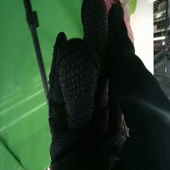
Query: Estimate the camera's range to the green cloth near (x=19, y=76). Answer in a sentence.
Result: Along the camera's viewing axis, the green cloth near (x=19, y=76) is 0.995 m out.
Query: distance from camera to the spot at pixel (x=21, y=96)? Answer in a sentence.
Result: The distance between the lens and the spot at pixel (x=21, y=96) is 1.029 m.
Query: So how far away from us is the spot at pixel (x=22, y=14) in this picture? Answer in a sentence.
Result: The camera is separated from the spot at pixel (x=22, y=14) by 0.904 m.
